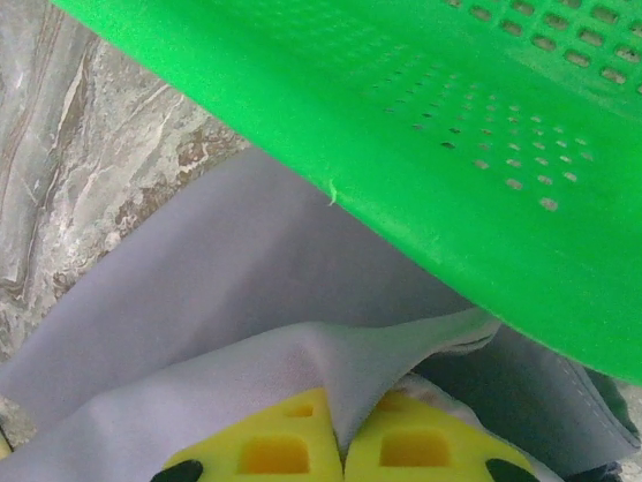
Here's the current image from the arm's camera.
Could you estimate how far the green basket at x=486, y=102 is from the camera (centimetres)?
12.3
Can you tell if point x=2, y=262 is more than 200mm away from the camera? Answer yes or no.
yes
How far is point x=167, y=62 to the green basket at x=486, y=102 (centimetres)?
8.3
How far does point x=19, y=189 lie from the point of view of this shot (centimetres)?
33.4
